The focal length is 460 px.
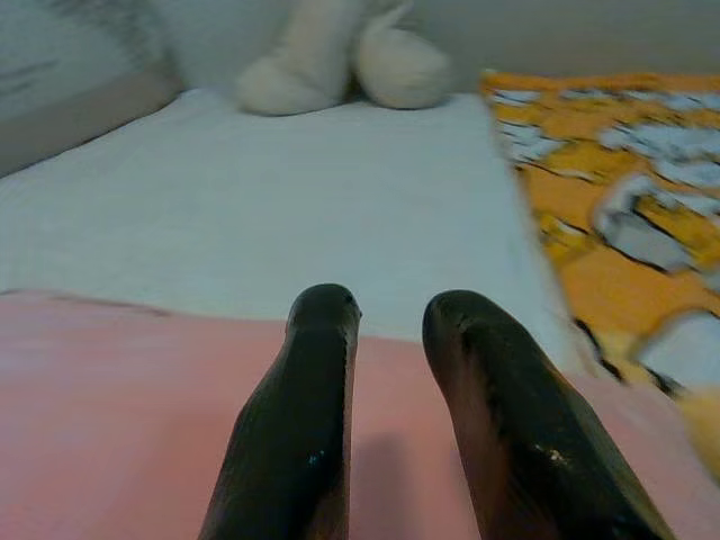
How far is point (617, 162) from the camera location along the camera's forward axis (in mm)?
604

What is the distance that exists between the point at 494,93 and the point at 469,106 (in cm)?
6.2

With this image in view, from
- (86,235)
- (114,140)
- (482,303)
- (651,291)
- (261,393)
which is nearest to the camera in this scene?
(261,393)

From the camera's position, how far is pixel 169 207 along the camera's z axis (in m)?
0.603

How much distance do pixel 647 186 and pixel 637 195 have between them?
0.035 metres

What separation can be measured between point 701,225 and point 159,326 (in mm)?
520

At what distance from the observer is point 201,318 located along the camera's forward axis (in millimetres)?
401

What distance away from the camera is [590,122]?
763mm

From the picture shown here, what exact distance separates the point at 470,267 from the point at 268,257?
8.20 inches

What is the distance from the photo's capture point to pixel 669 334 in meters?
0.331

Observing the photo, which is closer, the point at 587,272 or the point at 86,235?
the point at 587,272

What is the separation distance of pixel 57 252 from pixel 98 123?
0.509 metres

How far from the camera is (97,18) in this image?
945 millimetres

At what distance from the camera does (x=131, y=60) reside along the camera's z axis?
3.318 feet

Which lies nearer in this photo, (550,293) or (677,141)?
(550,293)

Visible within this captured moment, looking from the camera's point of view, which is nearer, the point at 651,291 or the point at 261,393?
the point at 261,393

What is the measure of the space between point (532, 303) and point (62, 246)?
513 millimetres

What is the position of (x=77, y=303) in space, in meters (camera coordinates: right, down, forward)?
(-0.265, 0.033, 0.432)

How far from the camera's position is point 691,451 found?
9.81 inches

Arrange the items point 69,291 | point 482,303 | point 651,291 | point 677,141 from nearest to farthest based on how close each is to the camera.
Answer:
point 482,303 < point 651,291 < point 69,291 < point 677,141

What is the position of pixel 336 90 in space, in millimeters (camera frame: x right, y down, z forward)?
(-47, -374, 965)

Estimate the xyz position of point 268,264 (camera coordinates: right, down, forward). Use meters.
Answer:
(-0.094, -0.003, 0.473)

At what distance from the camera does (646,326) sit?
1.118 feet
